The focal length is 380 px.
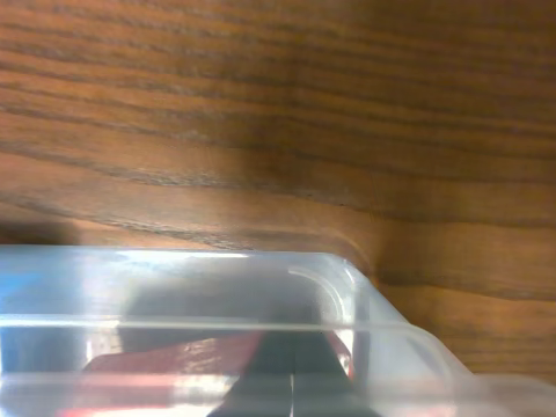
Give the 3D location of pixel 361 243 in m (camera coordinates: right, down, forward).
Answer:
(0.033, 0.014, 0.146)

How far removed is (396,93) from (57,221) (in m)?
0.133

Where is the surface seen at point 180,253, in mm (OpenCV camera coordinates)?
(-36, 17, 142)

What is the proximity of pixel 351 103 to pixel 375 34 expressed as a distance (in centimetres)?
2.6

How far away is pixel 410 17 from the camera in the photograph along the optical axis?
133 millimetres

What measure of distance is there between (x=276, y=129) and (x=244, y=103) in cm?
1.4

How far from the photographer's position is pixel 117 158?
0.448 ft

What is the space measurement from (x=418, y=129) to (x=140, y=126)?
102mm

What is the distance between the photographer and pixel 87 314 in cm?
14.1

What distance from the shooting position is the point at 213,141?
137mm

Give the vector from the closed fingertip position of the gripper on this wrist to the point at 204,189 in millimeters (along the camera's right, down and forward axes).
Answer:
(-30, -42, 45)

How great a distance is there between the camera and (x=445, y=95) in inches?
5.43

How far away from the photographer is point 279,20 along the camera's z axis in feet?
0.431

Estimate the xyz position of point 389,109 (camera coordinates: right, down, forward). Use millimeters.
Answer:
(42, -37, 138)

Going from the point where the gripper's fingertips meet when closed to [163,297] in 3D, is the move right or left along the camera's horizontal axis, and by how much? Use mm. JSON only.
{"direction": "left", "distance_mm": 46}

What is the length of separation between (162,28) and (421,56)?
93 mm

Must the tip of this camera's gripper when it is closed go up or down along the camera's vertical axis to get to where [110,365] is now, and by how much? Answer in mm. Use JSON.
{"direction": "down", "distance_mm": 25}

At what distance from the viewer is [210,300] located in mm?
143

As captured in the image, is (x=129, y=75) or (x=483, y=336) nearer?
(x=129, y=75)

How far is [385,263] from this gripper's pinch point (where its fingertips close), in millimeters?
67

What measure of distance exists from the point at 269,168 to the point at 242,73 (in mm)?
35

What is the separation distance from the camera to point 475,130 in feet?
0.461

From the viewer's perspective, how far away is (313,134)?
0.453ft
